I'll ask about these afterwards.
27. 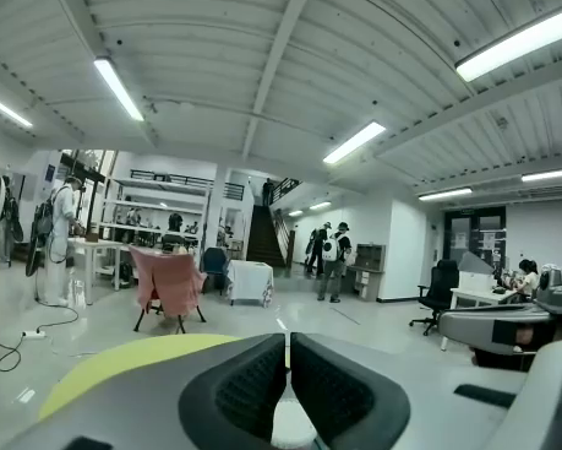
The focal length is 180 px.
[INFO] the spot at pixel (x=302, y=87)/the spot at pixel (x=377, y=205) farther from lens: spot at pixel (x=377, y=205)
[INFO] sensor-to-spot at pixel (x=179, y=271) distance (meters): 1.5
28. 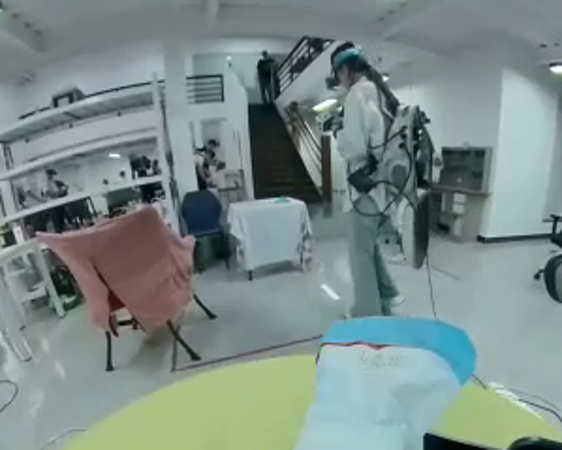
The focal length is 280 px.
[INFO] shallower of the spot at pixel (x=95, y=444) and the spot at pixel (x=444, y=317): spot at pixel (x=95, y=444)
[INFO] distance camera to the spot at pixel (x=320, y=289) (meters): 2.5
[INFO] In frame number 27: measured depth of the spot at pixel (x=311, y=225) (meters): 6.0
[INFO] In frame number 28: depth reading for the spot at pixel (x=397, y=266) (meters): 2.9
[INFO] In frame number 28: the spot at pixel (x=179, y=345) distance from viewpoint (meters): 1.8
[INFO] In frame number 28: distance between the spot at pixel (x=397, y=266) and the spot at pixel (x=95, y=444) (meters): 3.0
